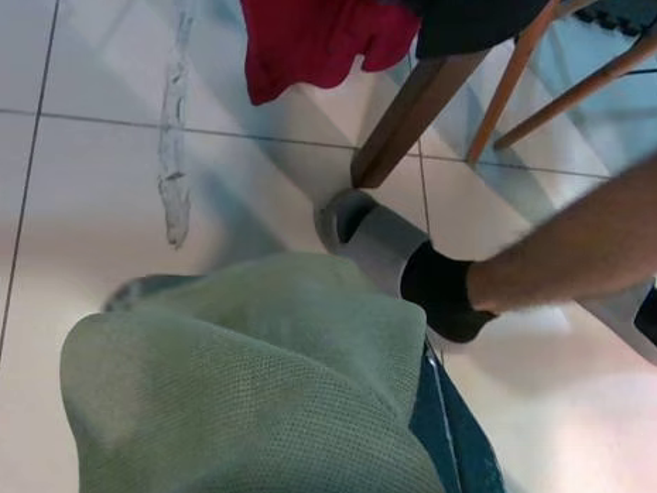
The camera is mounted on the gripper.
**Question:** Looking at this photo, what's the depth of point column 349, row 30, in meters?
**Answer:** 0.432

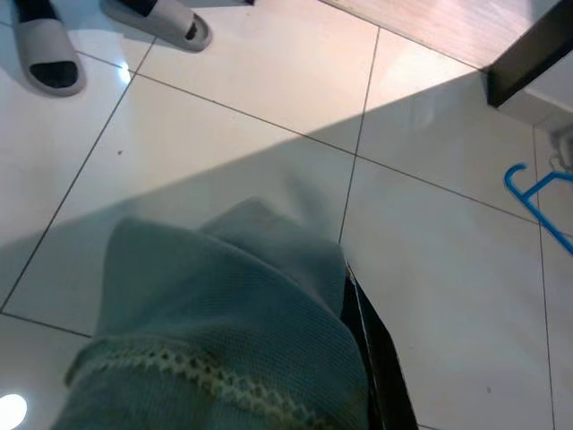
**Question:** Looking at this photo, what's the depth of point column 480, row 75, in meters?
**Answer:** 1.101

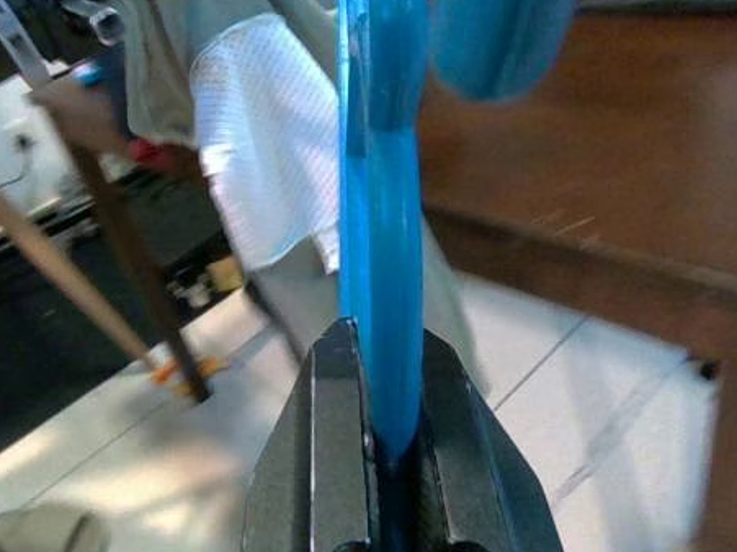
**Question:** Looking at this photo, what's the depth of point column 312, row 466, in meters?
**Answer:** 0.071

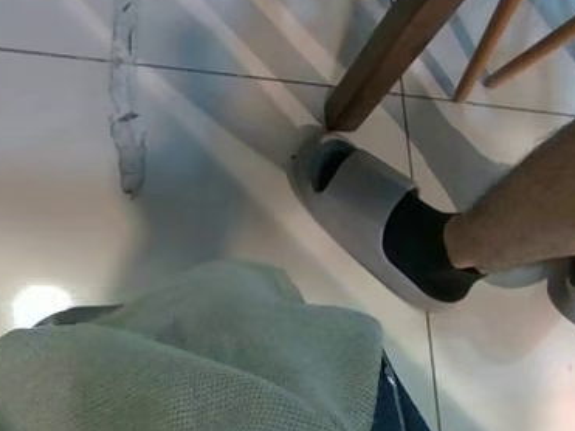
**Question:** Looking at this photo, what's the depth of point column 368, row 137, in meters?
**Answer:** 0.858

